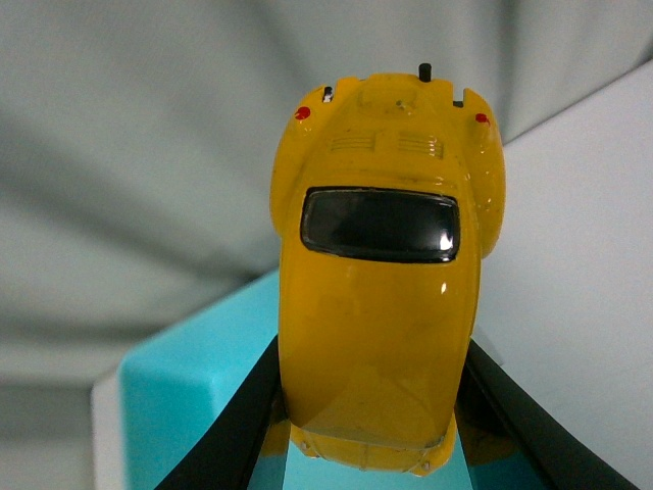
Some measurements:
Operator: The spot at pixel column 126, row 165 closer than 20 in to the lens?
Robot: yep
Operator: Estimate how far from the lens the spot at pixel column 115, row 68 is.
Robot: The distance between the camera and the spot at pixel column 115, row 68 comes out to 6.7 in.
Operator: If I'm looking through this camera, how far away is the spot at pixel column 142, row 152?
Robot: The estimated depth of the spot at pixel column 142, row 152 from the camera is 8.3 in.
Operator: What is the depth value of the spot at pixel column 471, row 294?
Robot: Relative to the camera, the spot at pixel column 471, row 294 sits at a depth of 2.7 in.
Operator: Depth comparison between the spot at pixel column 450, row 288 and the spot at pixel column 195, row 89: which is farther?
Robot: As for the spot at pixel column 450, row 288 and the spot at pixel column 195, row 89, the farther away is the spot at pixel column 195, row 89.
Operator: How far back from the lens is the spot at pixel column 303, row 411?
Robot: The spot at pixel column 303, row 411 lies at roughly 3.0 in from the camera.
